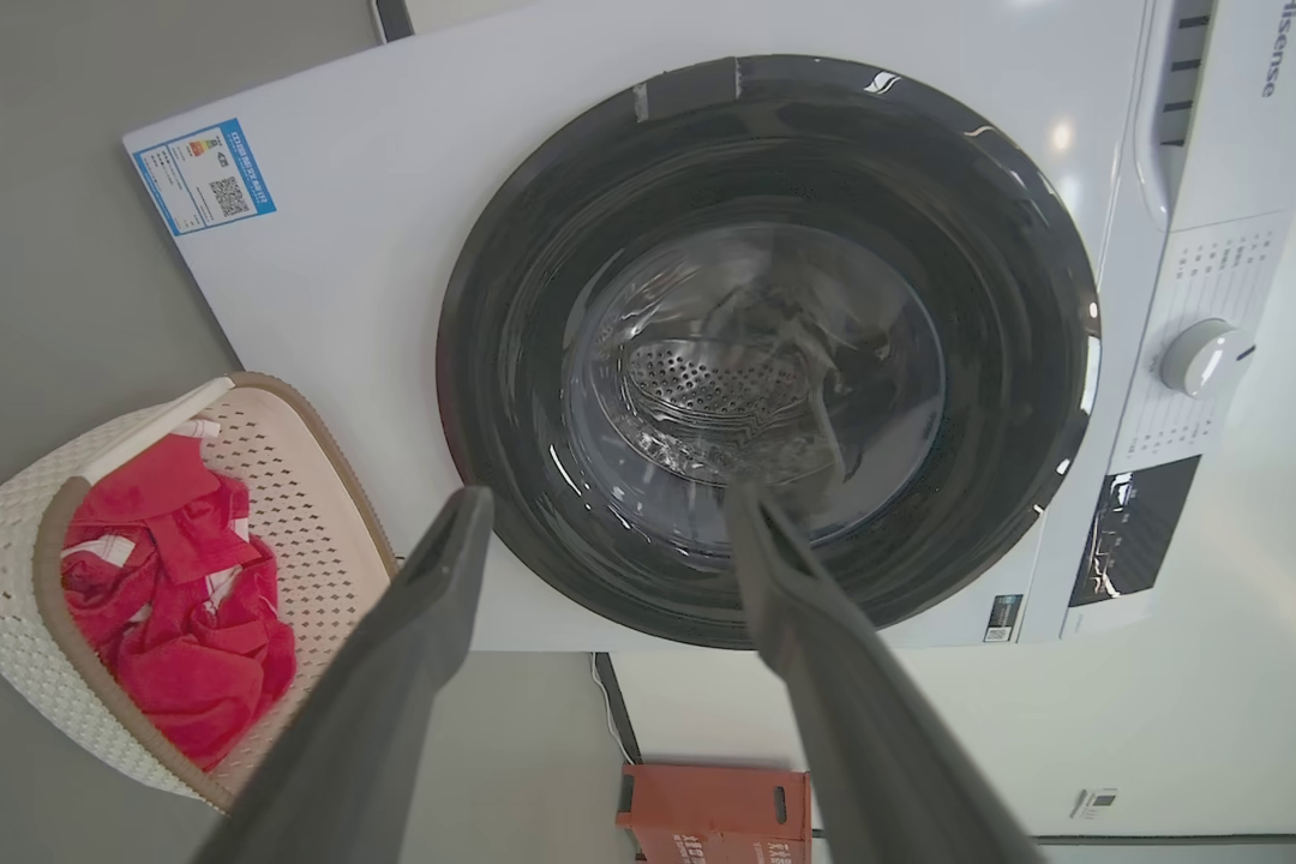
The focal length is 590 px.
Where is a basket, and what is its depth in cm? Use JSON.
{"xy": [274, 448], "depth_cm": 50.5}
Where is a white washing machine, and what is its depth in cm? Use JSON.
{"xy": [642, 250], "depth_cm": 45.6}
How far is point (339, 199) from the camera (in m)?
0.46
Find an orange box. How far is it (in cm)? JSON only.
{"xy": [706, 814], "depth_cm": 208.5}
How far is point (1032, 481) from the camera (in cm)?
46.4
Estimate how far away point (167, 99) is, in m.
0.52
